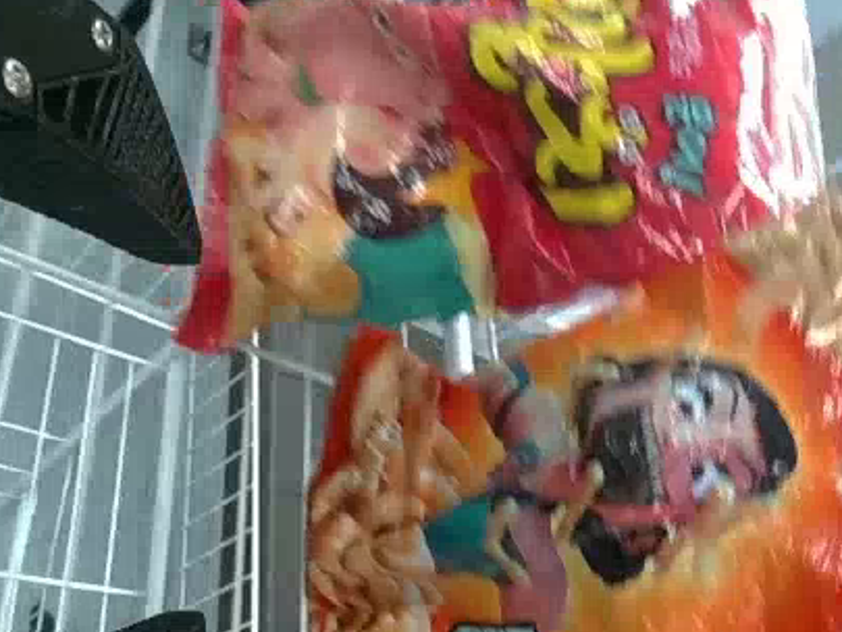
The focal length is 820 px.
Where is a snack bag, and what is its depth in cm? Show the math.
Pixel: (518, 148)
Edge pixels: (210, 177), (814, 96)
Span in the image = √((814 - 210)² + (177 - 96)²) = 609 px
True span ≈ 20.3 cm
Distance = focal length · true span / span in the image = 820 · 20.3 / 609 = 27.3 cm
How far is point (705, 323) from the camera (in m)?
0.198
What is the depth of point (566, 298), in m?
0.271
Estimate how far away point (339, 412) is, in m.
0.256
